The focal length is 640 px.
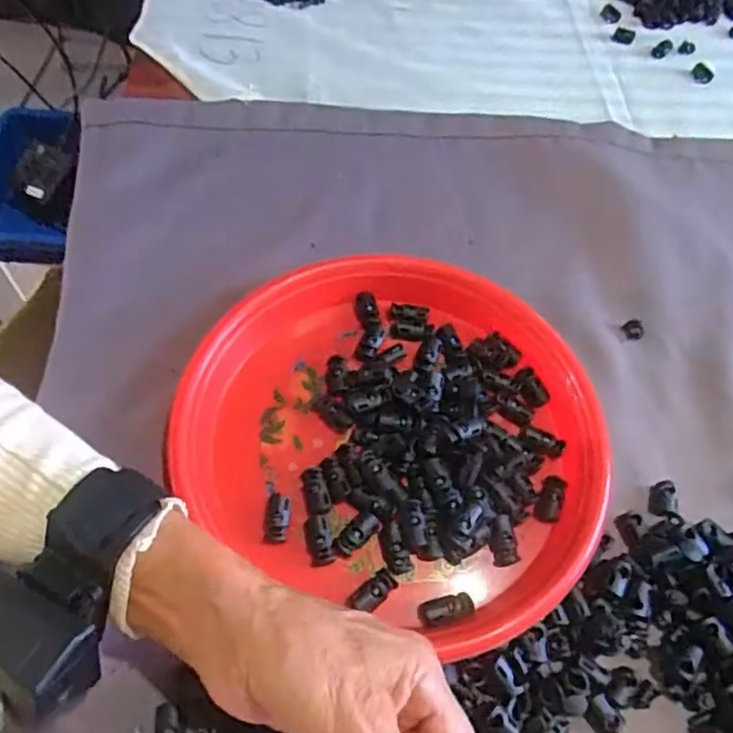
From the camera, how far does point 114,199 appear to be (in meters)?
0.526

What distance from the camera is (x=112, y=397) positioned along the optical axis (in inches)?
16.92

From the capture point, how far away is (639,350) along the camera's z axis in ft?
1.493

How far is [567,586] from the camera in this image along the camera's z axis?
346mm

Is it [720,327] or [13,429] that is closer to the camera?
[13,429]

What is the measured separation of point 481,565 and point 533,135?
1.213ft

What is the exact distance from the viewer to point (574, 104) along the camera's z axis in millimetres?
601

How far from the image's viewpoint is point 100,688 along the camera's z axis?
1.072 feet

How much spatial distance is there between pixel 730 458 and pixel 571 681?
187 mm

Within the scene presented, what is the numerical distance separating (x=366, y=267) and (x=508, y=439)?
0.503 feet

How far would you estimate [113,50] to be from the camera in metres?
1.234

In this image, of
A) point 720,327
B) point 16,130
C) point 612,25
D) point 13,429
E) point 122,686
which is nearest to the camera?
point 13,429

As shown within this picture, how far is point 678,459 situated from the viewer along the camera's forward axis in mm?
416

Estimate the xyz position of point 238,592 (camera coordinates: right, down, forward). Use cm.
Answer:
(-5.0, 8.7, 24.7)

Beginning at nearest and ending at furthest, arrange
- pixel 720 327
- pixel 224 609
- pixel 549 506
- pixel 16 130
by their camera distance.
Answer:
1. pixel 224 609
2. pixel 549 506
3. pixel 720 327
4. pixel 16 130

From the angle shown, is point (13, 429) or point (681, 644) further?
point (681, 644)

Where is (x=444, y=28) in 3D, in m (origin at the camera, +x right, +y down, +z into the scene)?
(0.077, -0.336, 0.637)

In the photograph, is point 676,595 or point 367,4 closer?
point 676,595

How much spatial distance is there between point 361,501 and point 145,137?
14.18 inches

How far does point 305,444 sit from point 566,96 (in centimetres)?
43.5

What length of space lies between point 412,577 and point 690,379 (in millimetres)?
242

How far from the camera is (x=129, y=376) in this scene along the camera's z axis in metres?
0.438

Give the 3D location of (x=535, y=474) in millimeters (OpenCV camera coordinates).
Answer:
(106, 68, 402)
